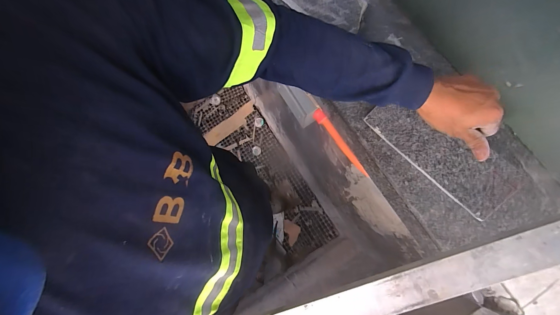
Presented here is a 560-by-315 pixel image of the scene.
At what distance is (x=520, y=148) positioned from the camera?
0.397 m

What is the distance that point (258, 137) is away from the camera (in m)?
1.600

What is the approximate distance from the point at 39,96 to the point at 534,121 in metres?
0.803

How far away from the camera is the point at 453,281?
0.262m

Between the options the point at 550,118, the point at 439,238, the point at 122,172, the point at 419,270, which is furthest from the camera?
the point at 550,118

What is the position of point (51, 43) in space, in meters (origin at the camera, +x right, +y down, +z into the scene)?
(-0.135, -0.067, 0.148)

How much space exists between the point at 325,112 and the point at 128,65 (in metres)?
0.361

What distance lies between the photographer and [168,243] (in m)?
0.230

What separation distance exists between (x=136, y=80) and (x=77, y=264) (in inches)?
5.35

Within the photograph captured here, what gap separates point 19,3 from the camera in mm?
136

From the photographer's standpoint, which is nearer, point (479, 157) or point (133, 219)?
point (133, 219)

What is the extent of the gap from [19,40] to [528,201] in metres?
0.581

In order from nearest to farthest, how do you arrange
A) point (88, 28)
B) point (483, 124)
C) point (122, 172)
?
1. point (88, 28)
2. point (122, 172)
3. point (483, 124)

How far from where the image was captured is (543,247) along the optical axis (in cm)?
24.9

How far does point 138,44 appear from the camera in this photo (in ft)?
0.641

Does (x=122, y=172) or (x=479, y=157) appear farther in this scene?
(x=479, y=157)

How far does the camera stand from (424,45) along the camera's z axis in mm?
451

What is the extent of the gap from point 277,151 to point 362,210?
903 mm

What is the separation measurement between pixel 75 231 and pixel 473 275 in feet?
1.154

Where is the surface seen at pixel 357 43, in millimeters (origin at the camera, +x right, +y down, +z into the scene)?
(100, -146, 322)

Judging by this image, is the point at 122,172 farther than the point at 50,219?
Yes

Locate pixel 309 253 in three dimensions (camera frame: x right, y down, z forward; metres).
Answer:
(0.167, 0.532, 1.396)

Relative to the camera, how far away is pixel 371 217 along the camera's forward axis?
678 mm
